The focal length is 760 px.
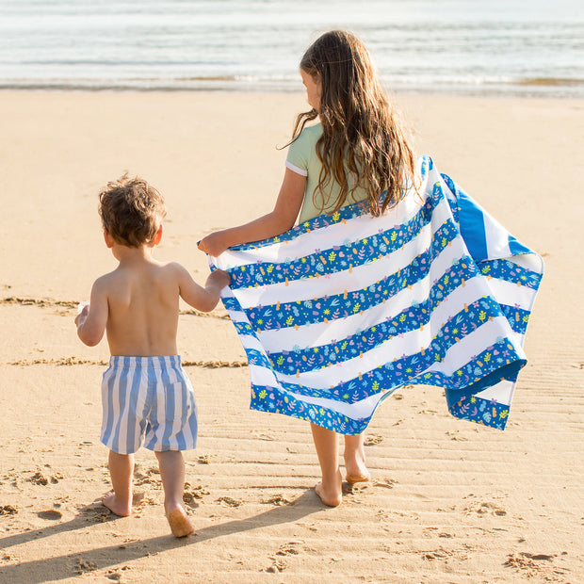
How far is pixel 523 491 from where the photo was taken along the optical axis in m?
3.38

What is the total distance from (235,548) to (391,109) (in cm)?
185

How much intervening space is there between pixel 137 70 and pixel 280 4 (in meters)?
22.8

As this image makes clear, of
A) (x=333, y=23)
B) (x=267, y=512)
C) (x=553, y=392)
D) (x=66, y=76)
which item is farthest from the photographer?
(x=333, y=23)

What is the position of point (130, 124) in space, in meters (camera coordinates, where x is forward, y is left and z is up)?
(11.77, 2.51, 2.60)

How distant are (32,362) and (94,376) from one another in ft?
1.47

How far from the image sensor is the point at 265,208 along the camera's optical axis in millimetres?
7871

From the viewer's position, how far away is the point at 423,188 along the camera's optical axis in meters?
3.25

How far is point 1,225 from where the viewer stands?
7.09 m

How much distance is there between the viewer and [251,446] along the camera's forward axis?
12.3 feet

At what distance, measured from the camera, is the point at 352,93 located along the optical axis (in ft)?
9.51

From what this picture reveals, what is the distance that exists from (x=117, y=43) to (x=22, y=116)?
13868 millimetres

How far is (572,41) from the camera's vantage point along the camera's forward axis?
78.5 feet

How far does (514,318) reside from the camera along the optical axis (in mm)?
3240

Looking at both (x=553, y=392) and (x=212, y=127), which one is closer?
(x=553, y=392)

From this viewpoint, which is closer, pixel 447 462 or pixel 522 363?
pixel 522 363

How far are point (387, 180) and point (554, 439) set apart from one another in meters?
1.72

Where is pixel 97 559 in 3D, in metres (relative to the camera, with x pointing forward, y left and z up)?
(2.90, 0.75, -1.03)

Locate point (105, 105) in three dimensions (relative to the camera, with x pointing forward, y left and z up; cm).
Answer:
(1360, 336, 336)

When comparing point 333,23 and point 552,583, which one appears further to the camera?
point 333,23

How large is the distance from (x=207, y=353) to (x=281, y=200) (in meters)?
1.96

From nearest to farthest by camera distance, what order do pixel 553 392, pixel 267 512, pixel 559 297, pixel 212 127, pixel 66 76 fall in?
pixel 267 512, pixel 553 392, pixel 559 297, pixel 212 127, pixel 66 76

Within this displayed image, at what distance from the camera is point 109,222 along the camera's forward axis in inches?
114
